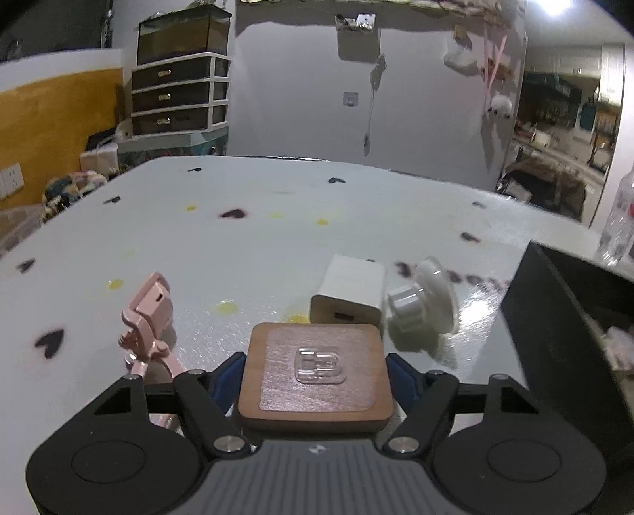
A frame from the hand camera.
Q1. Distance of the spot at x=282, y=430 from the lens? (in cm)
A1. ~11cm

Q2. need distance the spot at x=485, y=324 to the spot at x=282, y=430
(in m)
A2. ~0.18m

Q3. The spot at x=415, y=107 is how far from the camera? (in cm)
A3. ~90cm

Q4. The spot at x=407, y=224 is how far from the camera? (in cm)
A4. ~34cm

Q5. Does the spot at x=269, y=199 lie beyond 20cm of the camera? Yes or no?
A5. Yes

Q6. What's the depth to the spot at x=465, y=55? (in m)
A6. ~0.72m

